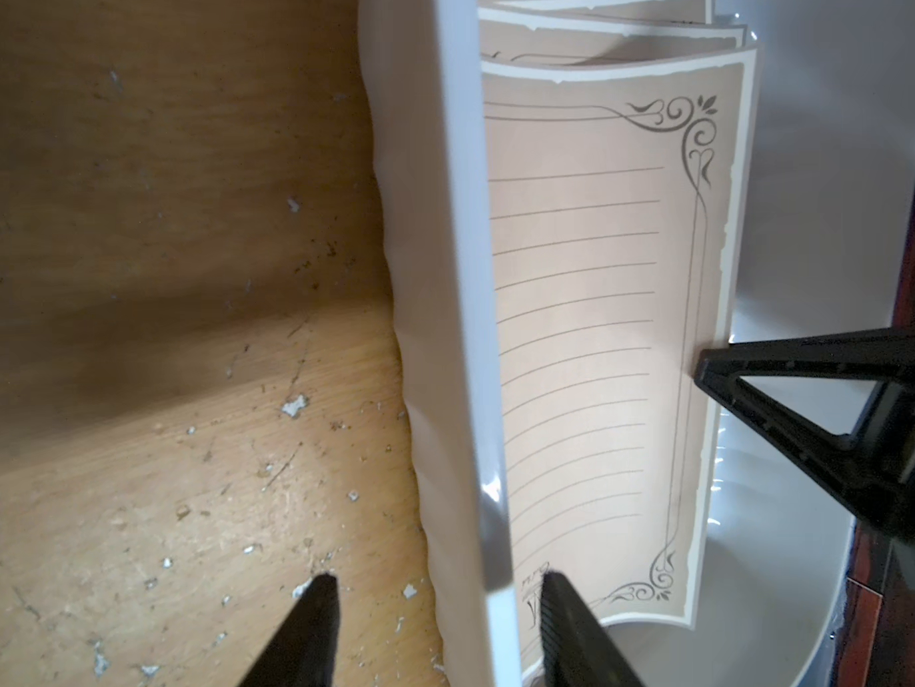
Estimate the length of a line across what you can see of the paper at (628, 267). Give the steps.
Actual span ≈ 26.8 cm
Endpoints: (619, 64), (645, 619)
Span in the image = √((645 − 619)² + (619 − 64)²) = 556 px
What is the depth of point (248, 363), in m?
0.128
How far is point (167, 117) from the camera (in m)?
0.108
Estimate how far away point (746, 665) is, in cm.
24.4
